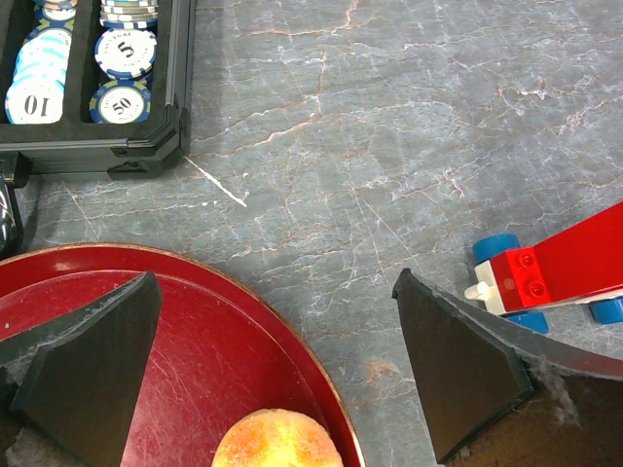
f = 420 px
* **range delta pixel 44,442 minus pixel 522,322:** -18 cm
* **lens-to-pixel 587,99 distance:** 34 cm
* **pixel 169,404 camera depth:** 24 cm
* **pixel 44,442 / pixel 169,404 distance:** 18 cm
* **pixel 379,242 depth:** 28 cm
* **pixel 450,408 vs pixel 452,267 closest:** pixel 450,408
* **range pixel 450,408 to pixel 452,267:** 19 cm
